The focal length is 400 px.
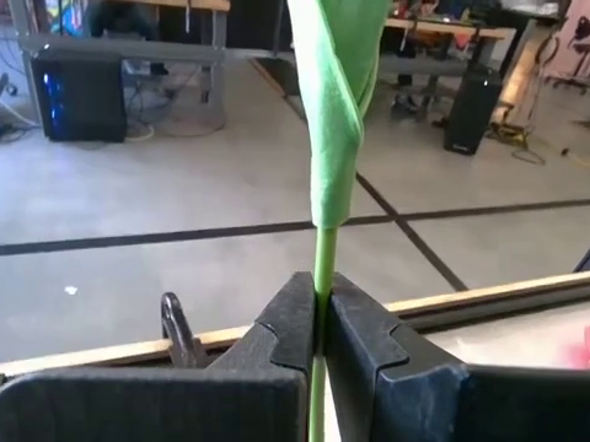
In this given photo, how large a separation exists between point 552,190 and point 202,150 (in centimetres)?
249.6

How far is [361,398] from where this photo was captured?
0.069 m

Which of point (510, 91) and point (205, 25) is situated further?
point (510, 91)

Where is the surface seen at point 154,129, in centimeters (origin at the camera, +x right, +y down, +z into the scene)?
(-98.7, -64.0, 275.4)

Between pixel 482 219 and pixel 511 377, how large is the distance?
2629 mm

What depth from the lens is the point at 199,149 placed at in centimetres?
261.1

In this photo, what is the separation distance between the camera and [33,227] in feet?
5.622

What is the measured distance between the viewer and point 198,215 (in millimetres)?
1990

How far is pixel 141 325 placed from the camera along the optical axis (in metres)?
1.373

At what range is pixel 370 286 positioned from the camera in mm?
1772

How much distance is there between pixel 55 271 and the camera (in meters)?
1.519

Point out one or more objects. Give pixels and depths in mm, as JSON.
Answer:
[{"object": "rolled leaf", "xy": [336, 111], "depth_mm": 73}]

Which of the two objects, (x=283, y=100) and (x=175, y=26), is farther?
(x=283, y=100)

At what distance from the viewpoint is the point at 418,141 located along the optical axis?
3355mm

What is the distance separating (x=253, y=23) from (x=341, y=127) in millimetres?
5216

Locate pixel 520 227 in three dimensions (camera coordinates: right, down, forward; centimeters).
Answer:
(134.0, 4.1, 239.9)

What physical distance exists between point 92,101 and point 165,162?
57.7cm

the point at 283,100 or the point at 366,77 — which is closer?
the point at 366,77
